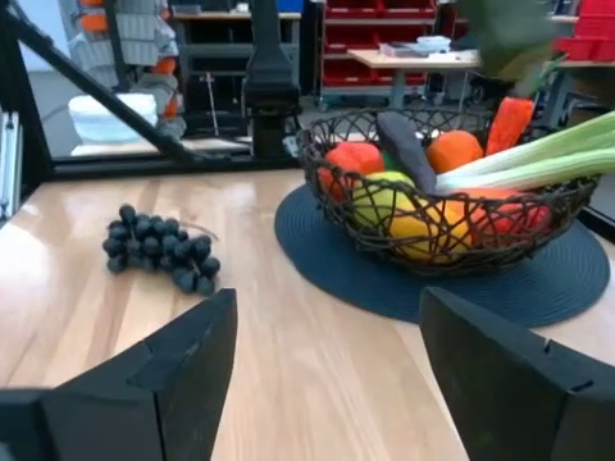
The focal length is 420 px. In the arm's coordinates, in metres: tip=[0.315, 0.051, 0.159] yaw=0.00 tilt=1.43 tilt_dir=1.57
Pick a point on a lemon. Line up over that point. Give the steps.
Lemon: pixel (420, 229)
Going straight down, the gripper lands: below the image
Gap right in the image ≈ 0.102 m
Gap up in the image ≈ 0.228 m
Image right, in the arm's axes = (cos(yaw), sin(yaw)) = (cos(0.00), sin(0.00)) = (1.000, 0.000)
Image up, in the arm's axes = (-sin(yaw), cos(yaw)) = (0.000, 1.000)
Move = gap right · image right + gap up · image up = 0.102 · (1.000, 0.000) + 0.228 · (0.000, 1.000) = (0.102, 0.228) m
New position = tip + move = (0.315, 0.051) + (0.102, 0.228) = (0.417, 0.279) m
Length of the move = √(0.102² + 0.228²) = 0.250 m
Already lined up (within 0.02 m)? 0.250 ≥ 0.02, so no
